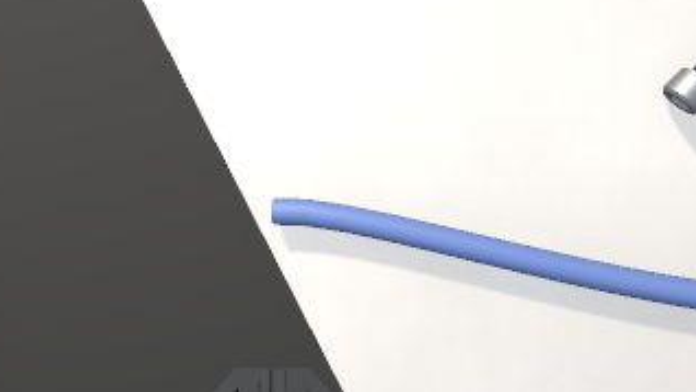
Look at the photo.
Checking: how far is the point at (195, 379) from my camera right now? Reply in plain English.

18.3 centimeters.

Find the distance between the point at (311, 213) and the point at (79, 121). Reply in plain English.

Roughly 6.9 centimeters in a straight line.

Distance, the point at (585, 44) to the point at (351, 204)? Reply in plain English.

Around 6.4 centimeters, point to point.

